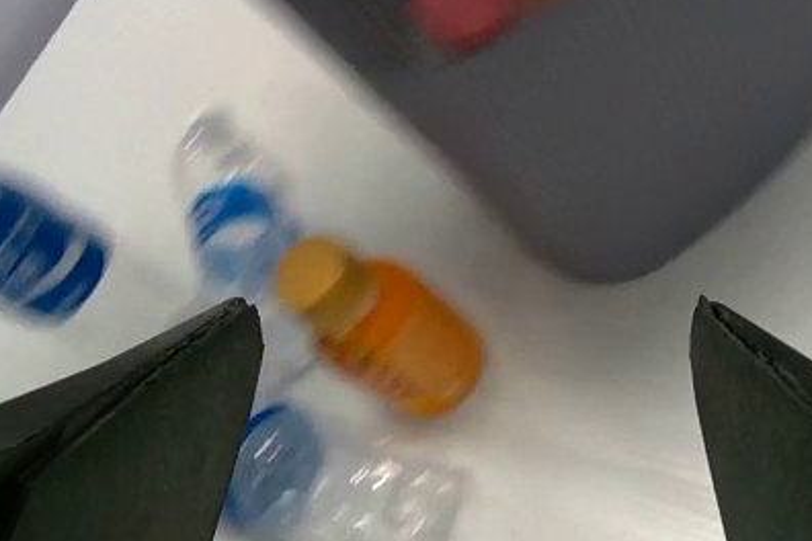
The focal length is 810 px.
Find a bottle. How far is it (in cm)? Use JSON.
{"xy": [382, 326], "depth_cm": 36.7}
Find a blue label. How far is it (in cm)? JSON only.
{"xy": [1, 240], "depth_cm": 40.6}
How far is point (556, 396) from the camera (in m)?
0.405
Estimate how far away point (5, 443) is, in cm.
7.9
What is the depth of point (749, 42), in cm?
33.0
